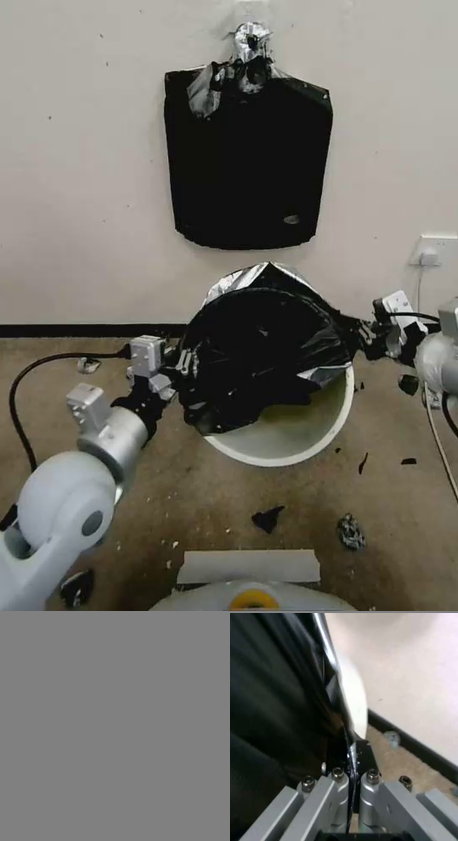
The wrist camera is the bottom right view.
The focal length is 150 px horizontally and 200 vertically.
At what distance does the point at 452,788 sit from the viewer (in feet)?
1.668

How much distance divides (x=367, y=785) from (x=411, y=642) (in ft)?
1.134

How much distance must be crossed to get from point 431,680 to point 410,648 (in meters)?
0.078

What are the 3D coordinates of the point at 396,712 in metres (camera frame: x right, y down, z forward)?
(0.170, -0.035, 0.512)

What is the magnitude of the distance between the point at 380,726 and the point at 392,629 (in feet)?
0.907

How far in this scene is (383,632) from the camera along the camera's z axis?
383mm

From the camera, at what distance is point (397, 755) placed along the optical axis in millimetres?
553

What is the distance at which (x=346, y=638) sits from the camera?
45.9 centimetres

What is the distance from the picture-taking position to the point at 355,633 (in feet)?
1.412

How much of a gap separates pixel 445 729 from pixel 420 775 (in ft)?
0.481

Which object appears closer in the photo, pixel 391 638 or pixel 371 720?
pixel 391 638

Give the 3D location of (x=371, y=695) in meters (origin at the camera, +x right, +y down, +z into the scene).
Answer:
(0.092, -0.082, 0.539)

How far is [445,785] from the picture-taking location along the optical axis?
513 millimetres

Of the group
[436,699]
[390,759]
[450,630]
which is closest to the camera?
[450,630]

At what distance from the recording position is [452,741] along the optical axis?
44.9cm

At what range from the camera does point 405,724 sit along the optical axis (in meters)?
0.519

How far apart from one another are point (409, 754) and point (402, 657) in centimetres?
27.4

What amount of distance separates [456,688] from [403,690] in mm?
120

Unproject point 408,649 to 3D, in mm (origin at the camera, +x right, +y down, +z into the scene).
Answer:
(153, -138, 371)

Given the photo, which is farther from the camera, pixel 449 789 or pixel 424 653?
pixel 449 789

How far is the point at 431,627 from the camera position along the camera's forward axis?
0.319m

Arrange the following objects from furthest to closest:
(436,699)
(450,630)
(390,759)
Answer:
(390,759) → (436,699) → (450,630)
